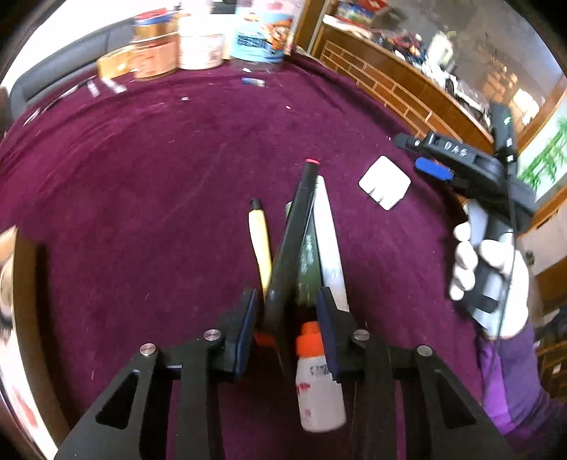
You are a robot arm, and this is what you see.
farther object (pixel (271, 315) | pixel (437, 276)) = pixel (437, 276)
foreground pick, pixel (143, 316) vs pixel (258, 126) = pixel (143, 316)
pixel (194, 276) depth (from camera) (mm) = 147
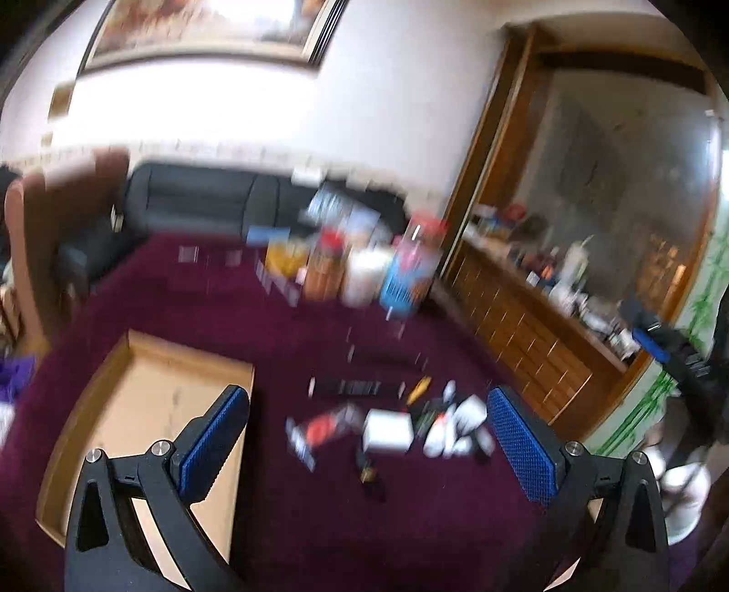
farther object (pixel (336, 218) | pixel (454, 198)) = pixel (454, 198)
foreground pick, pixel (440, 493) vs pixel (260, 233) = pixel (440, 493)
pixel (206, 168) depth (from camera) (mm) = 1228
